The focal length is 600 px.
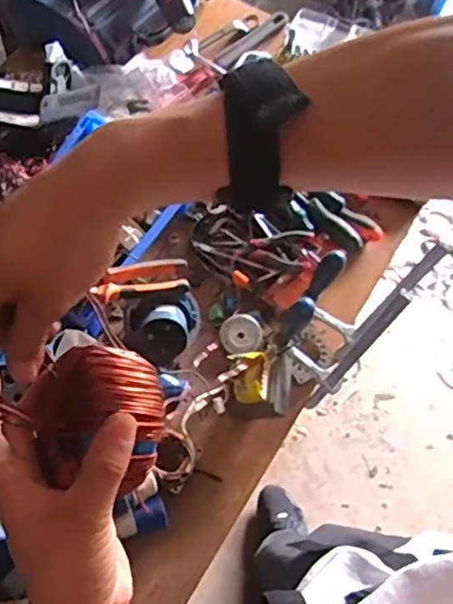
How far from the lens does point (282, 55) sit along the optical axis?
3.961ft

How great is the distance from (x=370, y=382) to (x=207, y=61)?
97.3 centimetres

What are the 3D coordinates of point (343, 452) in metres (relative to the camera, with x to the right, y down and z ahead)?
(0.298, 0.399, 1.609)

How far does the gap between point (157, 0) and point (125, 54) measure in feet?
0.364

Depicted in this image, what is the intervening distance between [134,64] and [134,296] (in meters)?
0.484

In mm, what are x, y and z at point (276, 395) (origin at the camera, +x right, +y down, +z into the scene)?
(66, 133, 849)

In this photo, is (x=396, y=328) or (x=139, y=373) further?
(x=396, y=328)

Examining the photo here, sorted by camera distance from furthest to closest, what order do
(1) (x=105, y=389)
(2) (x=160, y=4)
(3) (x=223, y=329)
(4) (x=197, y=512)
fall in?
(2) (x=160, y=4)
(3) (x=223, y=329)
(4) (x=197, y=512)
(1) (x=105, y=389)

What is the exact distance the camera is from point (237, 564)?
4.684ft

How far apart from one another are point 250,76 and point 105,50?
0.931 meters

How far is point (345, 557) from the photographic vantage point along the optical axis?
23.55 inches

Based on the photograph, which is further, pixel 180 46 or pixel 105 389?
pixel 180 46

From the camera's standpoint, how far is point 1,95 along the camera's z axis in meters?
0.962

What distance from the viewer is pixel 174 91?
1082 millimetres

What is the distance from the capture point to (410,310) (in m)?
1.867

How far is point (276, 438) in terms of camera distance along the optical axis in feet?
2.944

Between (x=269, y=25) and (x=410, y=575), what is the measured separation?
1.106 meters

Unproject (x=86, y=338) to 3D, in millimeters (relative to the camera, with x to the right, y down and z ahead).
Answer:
(-197, 52, 816)

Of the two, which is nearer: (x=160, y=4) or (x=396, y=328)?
(x=160, y=4)

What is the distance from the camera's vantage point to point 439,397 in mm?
1763

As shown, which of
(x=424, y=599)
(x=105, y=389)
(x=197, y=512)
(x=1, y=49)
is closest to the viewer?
(x=105, y=389)

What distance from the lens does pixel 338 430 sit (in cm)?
163.6

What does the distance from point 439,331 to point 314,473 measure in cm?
60.9
